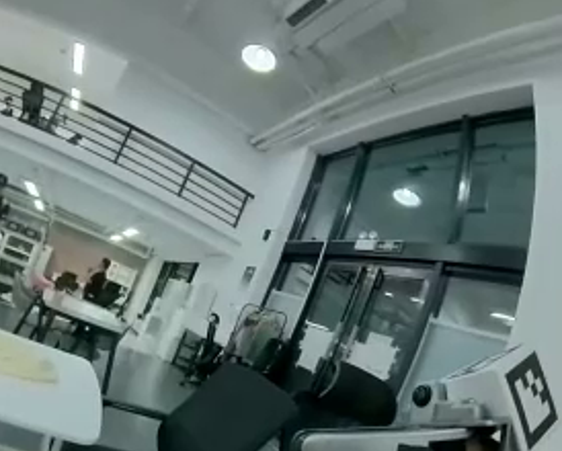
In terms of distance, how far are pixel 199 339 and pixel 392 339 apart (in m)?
3.326

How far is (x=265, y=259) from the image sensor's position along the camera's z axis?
17.322 feet

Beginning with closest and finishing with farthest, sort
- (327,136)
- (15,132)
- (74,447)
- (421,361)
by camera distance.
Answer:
(74,447), (421,361), (15,132), (327,136)

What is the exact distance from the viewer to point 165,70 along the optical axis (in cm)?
576.9

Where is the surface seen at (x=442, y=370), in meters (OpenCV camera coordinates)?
(1.645, 1.265, 2.881)

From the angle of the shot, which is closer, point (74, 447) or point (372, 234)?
point (74, 447)

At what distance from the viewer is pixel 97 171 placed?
15.326 ft

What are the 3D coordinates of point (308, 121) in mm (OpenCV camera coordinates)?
(516, -1782, 5763)

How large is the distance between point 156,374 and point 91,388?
3.876 meters

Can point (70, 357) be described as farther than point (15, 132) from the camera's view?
No

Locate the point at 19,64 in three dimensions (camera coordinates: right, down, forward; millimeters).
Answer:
(-6110, -4788, 6211)

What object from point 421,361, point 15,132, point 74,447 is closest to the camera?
point 74,447

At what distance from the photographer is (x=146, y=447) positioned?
1748 mm

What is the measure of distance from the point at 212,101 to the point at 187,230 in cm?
272.0

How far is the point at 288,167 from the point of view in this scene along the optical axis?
6.147 meters

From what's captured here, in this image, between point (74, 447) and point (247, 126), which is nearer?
point (74, 447)

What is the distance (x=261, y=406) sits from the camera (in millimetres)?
889

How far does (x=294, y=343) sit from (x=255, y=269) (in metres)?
1.531

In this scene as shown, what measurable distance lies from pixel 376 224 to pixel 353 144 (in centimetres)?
162.4

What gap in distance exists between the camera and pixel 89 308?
213.5 cm

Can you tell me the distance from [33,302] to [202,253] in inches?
190.55

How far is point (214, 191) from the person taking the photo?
20.277ft

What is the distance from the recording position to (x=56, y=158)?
168.35 inches
